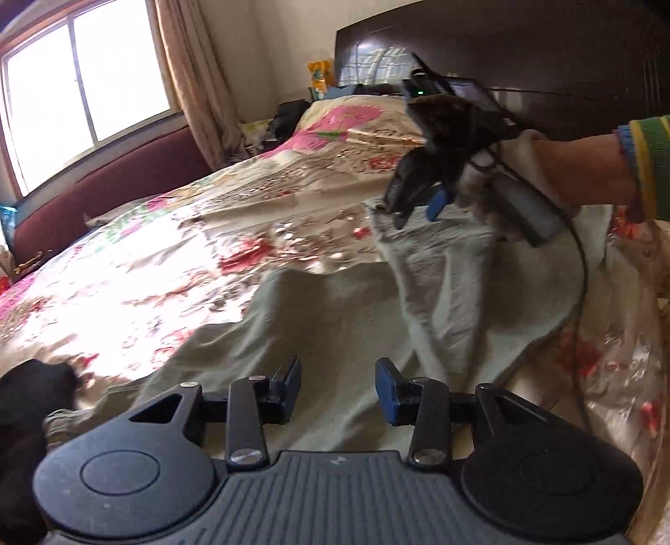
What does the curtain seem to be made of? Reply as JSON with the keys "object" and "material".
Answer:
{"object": "curtain", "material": "fabric"}
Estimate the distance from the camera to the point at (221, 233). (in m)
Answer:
The camera is 0.519 m from the point at (221, 233).
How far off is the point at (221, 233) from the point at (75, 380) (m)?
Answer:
0.349 m or so.
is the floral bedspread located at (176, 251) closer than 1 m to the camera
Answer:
Yes
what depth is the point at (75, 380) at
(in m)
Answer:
Somewhere near 0.248 m.
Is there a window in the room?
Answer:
Yes, there is a bright window at the upper left.
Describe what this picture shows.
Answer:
A grey-green piece of cloth lies on a bed with a floral cover, with a black gripper in the foreground and a person's hand holding another gripping device on the right.
